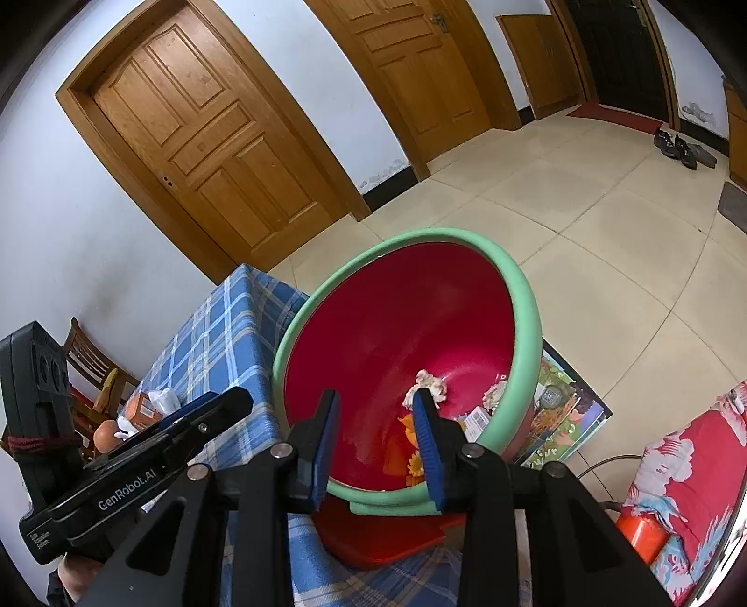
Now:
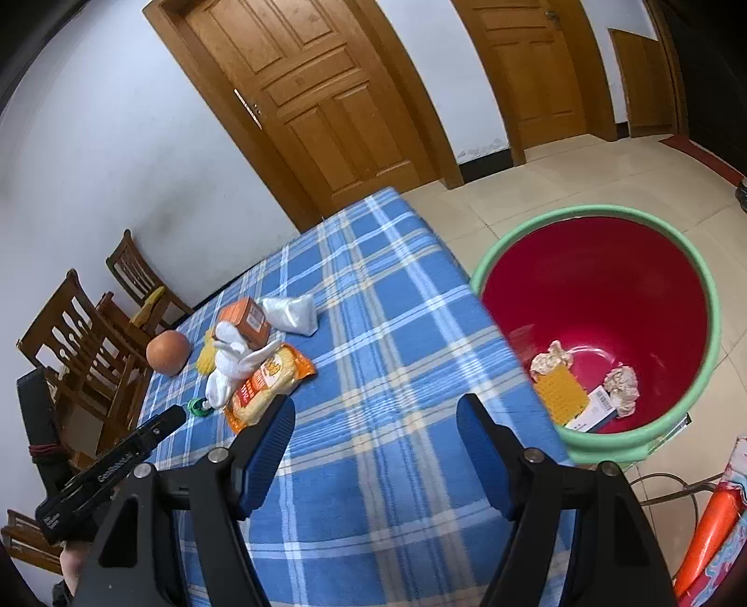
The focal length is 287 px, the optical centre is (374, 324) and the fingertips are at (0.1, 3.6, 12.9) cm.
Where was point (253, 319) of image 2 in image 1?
[145, 409]
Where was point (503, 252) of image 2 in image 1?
[310, 315]
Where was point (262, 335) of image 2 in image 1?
[155, 420]
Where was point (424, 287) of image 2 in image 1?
[231, 371]
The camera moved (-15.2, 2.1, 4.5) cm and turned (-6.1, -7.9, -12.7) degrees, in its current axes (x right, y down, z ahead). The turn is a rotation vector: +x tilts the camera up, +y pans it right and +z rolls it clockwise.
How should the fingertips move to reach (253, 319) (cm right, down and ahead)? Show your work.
Match in image 1: (145, 409)
Lens distortion: too large to triangulate
Depth ~ 28.7 cm
Right of the camera ~ -12.9 cm
Down from the camera ~ -0.6 cm
From the fingertips = (right, down, depth) - fingertips = (-12.9, -0.6, 28.7) - (0.1, 3.6, 12.9) = (-13.0, -4.2, 15.8) cm
Would the fingertips close on that exact spot? no
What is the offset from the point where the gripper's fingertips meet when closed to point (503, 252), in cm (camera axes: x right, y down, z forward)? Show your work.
Match in image 1: (310, 315)
Lens distortion: too large to triangulate
Depth ~ 26.4 cm
Right of the camera ~ 13.1 cm
Down from the camera ~ -7.4 cm
From the fingertips = (right, down, depth) - fingertips = (13.1, -7.4, 26.4) - (0.1, 3.6, 12.9) = (13.0, -11.0, 13.5) cm
Would the fingertips close on that exact spot? no
